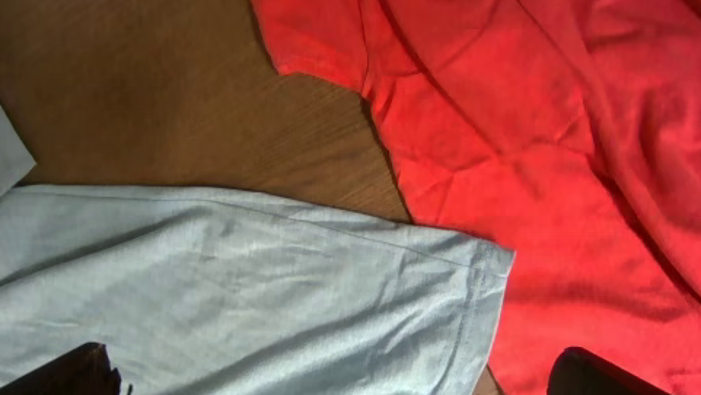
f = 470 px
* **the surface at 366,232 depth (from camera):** 30.9 cm
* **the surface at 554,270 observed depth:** 30.2 cm
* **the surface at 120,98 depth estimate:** 31.3 cm
